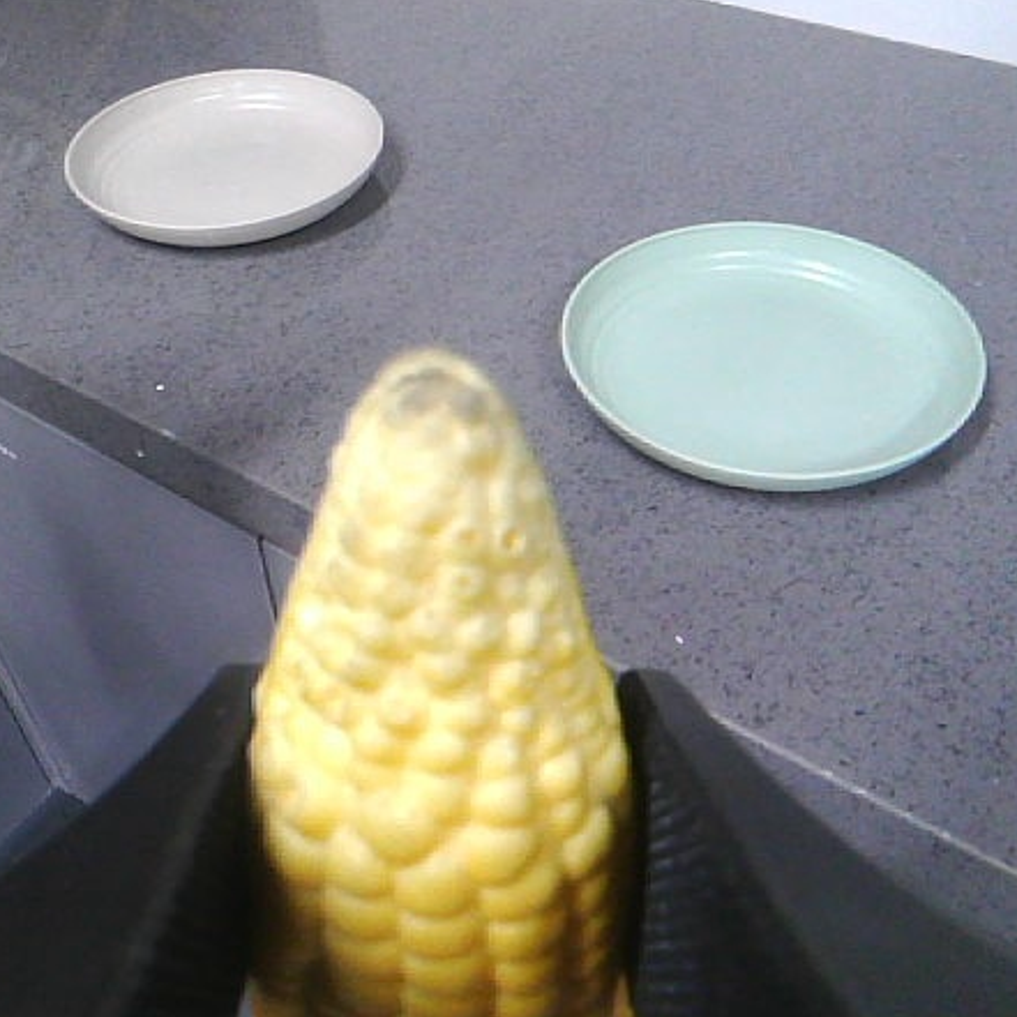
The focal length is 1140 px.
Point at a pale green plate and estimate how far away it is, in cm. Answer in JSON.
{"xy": [762, 353], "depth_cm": 57.9}
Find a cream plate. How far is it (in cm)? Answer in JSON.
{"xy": [238, 155], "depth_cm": 75.3}
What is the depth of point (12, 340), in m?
0.633
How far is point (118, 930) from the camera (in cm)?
7.0
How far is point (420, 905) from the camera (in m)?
0.093
